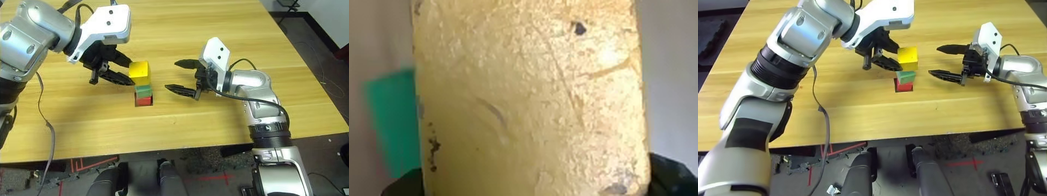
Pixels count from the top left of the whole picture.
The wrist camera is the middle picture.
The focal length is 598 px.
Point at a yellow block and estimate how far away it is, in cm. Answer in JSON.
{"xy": [533, 86], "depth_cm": 9.8}
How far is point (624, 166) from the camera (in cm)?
9.7
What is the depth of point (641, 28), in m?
0.251
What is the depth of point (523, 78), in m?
0.098
